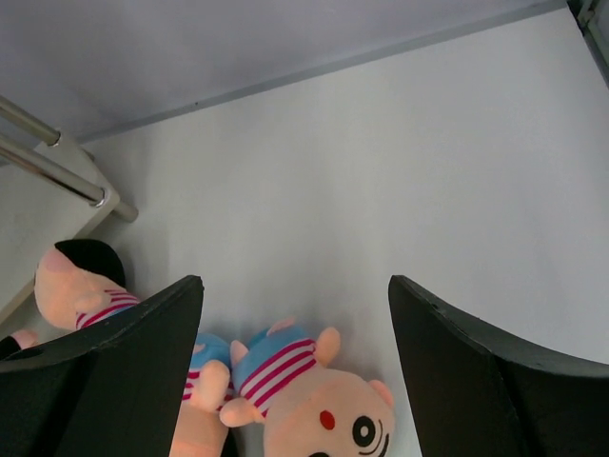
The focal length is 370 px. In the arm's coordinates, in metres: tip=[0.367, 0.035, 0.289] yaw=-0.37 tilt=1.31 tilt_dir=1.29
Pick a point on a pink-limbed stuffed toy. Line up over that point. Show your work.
Pink-limbed stuffed toy: pixel (318, 411)
Going straight down, the gripper lands at: (375, 354)
Offset right in the image ~ -0.039 m
Offset up in the image ~ -0.053 m
Image right, in the arm's axes = (cos(yaw), sin(yaw)) = (cos(-0.37), sin(-0.37)) = (0.932, -0.362)
Image up, in the arm's axes = (-sin(yaw), cos(yaw)) = (0.362, 0.932)
Move = offset right * image right + offset up * image up = -0.039 * (0.932, -0.362) + (-0.053) * (0.362, 0.932) = (-0.056, -0.035) m
Target = tip + move = (0.367, 0.035) + (-0.056, -0.035) = (0.311, 0.000) m
Length of the move = sqrt((-0.056)**2 + (-0.035)**2) = 0.066 m
Lined up already (within 0.02 m)? 0.066 >= 0.02, so no
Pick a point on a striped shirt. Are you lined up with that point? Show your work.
Striped shirt: pixel (121, 300)
Going straight down, the gripper lands at: (375, 354)
Offset right in the image ~ -0.277 m
Offset up in the image ~ 0.060 m
Image right, in the arm's axes = (cos(yaw), sin(yaw)) = (cos(-0.37), sin(-0.37)) = (0.932, -0.362)
Image up, in the arm's axes = (-sin(yaw), cos(yaw)) = (0.362, 0.932)
Move = offset right * image right + offset up * image up = -0.277 * (0.932, -0.362) + 0.060 * (0.362, 0.932) = (-0.236, 0.156) m
Target = tip + move = (0.367, 0.035) + (-0.236, 0.156) = (0.131, 0.191) m
Length of the move = sqrt((-0.236)**2 + 0.156**2) = 0.283 m
Lined up (within 0.02 m)? 0.283 >= 0.02, so no
